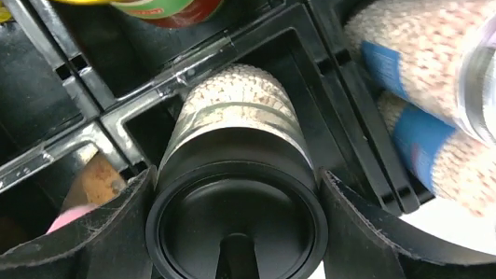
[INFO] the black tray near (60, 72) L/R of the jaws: left
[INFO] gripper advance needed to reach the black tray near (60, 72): 63 millimeters
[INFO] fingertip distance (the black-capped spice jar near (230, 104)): 31 millimeters
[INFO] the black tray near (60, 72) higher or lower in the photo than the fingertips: higher
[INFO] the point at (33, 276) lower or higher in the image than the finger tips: lower
